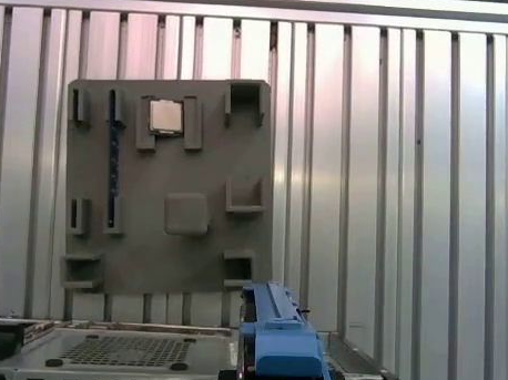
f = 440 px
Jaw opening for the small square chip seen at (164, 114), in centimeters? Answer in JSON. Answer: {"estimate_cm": 3.1}
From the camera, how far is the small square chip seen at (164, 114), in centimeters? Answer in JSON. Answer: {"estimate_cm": 44.0}
